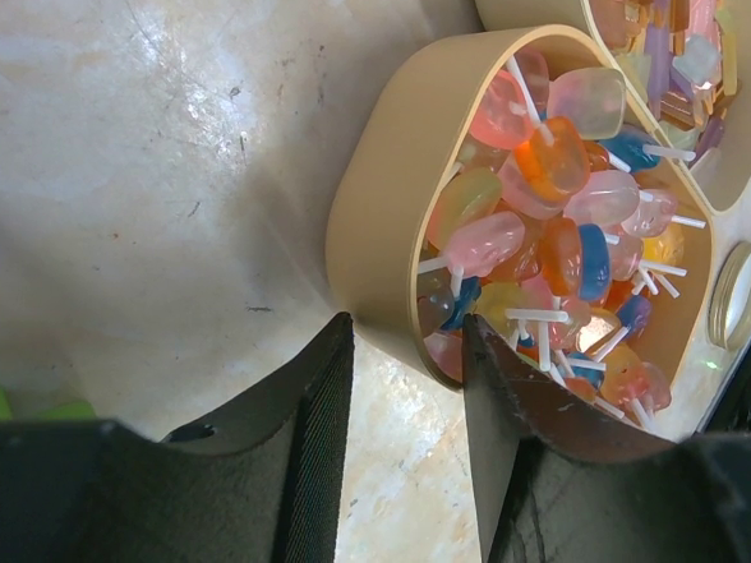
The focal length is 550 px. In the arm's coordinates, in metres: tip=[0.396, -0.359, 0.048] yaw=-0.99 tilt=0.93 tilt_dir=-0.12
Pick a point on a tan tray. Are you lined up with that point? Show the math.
Tan tray: at (382, 206)
Where the gripper would land if it went straight down: (408, 328)
Offset right in the picture ~ -0.012 m
Offset up in the picture ~ 0.034 m
Picture right, in the arm's axes = (cos(yaw), sin(yaw)) = (cos(-0.99), sin(-0.99)) = (0.549, -0.836)
Picture up, in the arm's axes = (-sin(yaw), cos(yaw)) = (0.836, 0.549)
Move = offset right * picture right + offset up * picture up = -0.012 * (0.549, -0.836) + 0.034 * (0.836, 0.549) = (0.022, 0.029) m
Goal = tip + move = (0.396, -0.359) + (0.022, 0.029) = (0.418, -0.330) m
Distance to move = sqrt(0.022**2 + 0.029**2) = 0.036 m
Lined up (within 0.02 m)? 0.036 >= 0.02, so no
